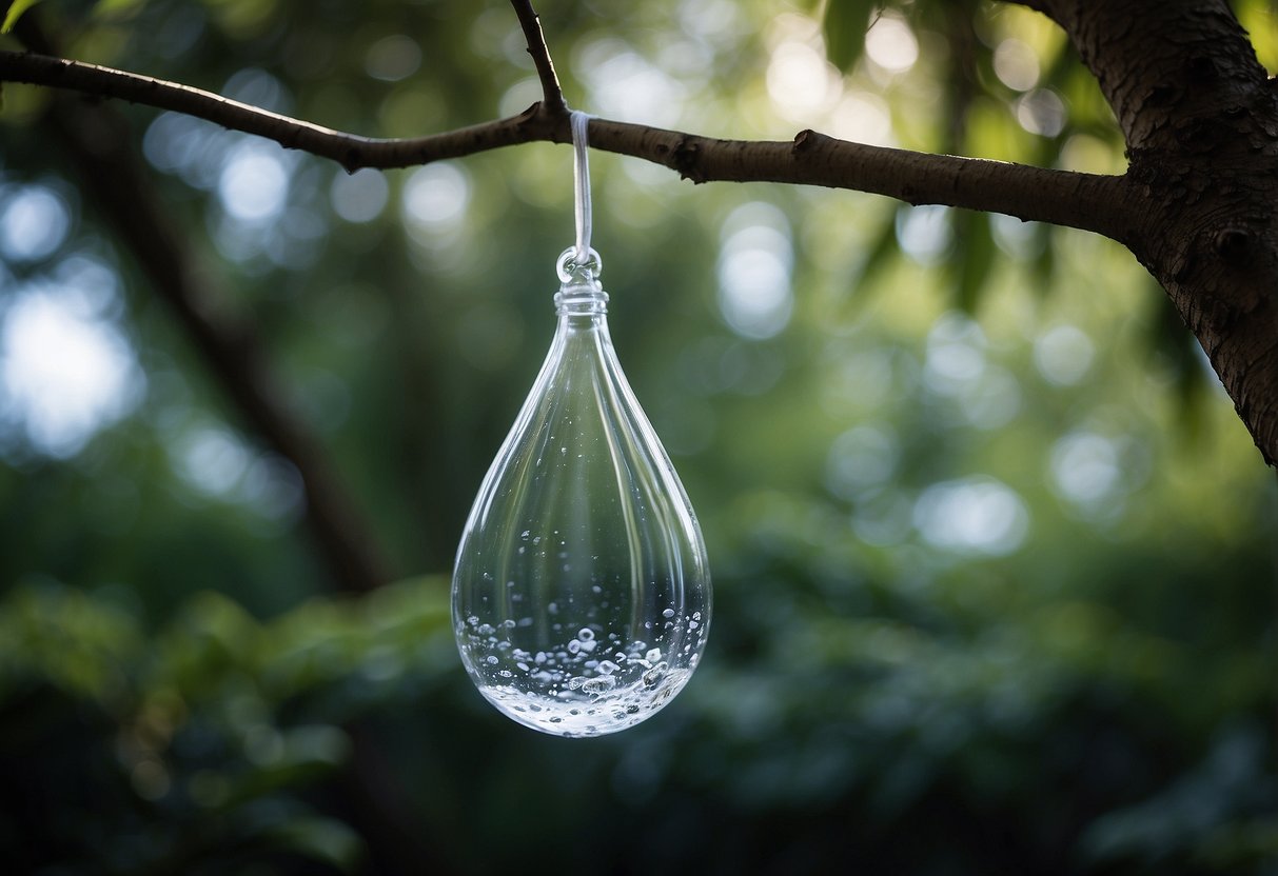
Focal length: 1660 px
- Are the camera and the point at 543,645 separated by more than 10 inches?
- Yes
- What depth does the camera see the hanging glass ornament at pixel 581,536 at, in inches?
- 19.6 inches
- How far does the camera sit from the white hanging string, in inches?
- 19.9 inches
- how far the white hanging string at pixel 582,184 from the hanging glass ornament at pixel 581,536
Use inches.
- 4.2 inches
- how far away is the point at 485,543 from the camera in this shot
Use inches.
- 19.8 inches
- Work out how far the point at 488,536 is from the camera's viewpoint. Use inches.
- 19.8 inches
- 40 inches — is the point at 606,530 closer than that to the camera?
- Yes
